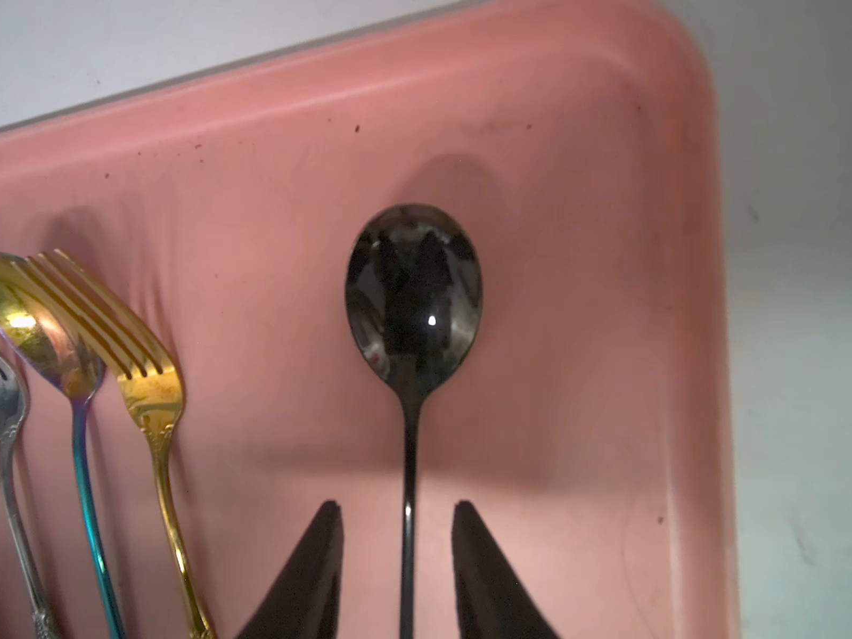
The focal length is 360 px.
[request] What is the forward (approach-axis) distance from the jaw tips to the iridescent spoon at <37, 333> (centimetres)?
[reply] Looks like 4.8 centimetres.
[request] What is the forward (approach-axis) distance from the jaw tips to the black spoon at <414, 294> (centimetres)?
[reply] Looks like 2.2 centimetres.
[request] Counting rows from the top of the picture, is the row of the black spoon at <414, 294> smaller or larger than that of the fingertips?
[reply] The row number is smaller for the black spoon at <414, 294>.
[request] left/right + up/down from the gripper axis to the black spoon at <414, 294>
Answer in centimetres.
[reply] Aligning the claw with the black spoon at <414, 294> in the end effector's frame takes 0.4 centimetres right and 5.2 centimetres up.
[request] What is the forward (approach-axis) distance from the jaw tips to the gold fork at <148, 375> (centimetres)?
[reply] Looks like 4.4 centimetres.
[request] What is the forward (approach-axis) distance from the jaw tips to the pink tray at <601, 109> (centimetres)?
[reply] Looks like 5.2 centimetres.
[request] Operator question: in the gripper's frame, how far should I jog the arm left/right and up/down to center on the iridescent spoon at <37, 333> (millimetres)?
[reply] It's 128 millimetres left and 26 millimetres up in the gripper's frame.
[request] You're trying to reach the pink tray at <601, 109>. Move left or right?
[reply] Right, judging by the image.
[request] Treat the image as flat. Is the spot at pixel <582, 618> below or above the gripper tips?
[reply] The spot at pixel <582, 618> appears below the gripper tips in the image.
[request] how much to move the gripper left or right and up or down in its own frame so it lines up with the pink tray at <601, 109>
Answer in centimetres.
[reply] The sideways and vertical offset from the gripper's axis to the pink tray at <601, 109> is 5.7 centimetres right and 9.1 centimetres up.
